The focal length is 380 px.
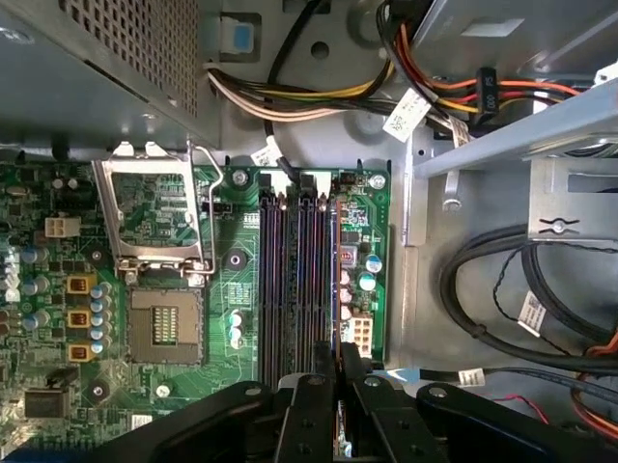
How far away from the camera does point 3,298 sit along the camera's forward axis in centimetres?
20.5

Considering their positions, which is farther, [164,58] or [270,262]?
[270,262]

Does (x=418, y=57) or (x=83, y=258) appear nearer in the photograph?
(x=418, y=57)

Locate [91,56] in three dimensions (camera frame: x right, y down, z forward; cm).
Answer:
(-5.0, -4.1, 8.7)

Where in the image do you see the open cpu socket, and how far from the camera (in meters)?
(166, 323), 0.205 meters

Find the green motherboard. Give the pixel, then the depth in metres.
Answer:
[59,289], 0.205 metres

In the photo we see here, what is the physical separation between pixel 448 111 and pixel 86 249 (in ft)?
0.645

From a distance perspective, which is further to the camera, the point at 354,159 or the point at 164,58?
the point at 354,159

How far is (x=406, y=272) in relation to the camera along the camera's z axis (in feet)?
0.709

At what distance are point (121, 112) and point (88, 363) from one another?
0.149 m

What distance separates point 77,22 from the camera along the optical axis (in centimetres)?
8.1

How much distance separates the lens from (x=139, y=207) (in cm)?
20.1

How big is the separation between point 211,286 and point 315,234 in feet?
0.205

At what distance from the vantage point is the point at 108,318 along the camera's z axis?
204 millimetres

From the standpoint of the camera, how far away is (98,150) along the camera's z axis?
0.206 m

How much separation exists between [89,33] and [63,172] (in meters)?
0.140

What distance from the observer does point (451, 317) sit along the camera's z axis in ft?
0.698

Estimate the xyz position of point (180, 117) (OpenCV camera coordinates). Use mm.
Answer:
(-50, -46, 148)

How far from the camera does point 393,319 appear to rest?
0.216 m
